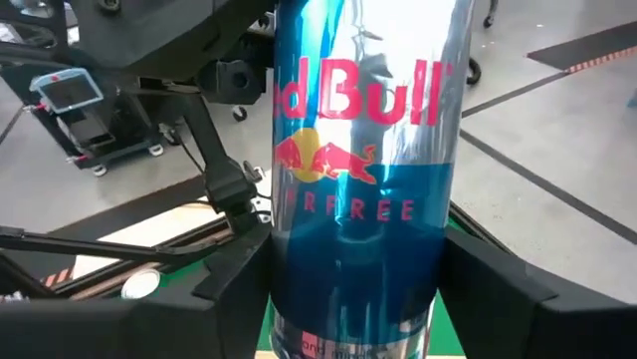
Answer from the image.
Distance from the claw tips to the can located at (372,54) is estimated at 6 centimeters.
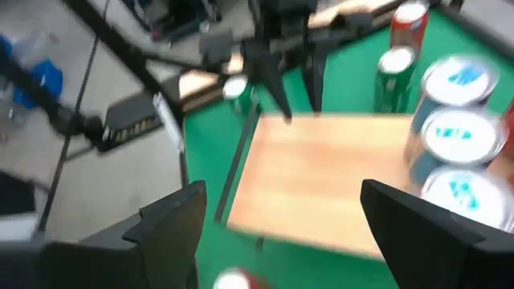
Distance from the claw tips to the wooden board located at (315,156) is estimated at 29 centimeters.
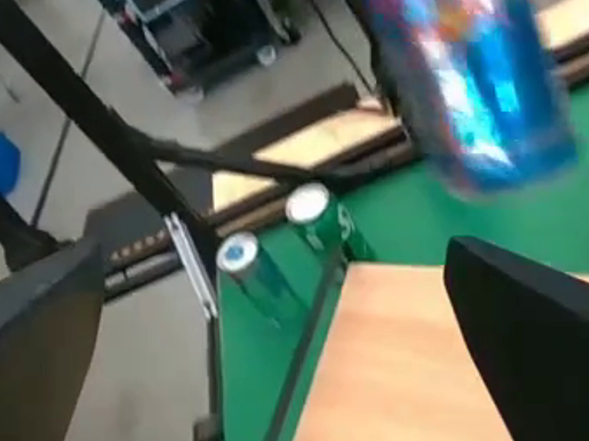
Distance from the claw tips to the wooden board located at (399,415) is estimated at 37 centimeters.
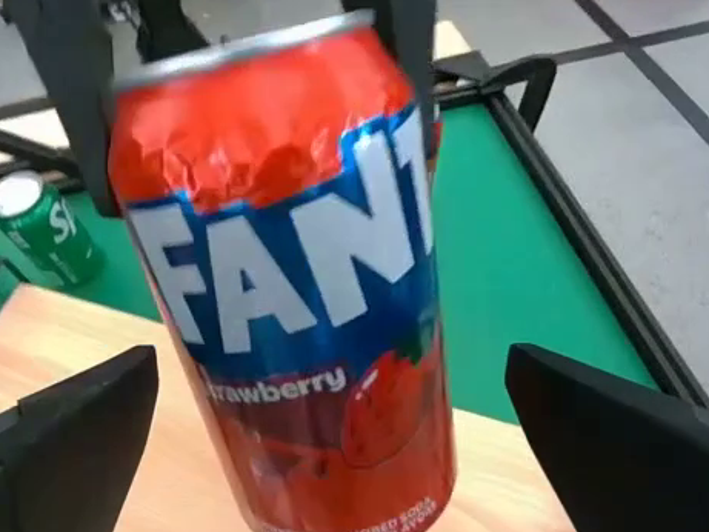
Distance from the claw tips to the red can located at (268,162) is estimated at 5 centimeters.
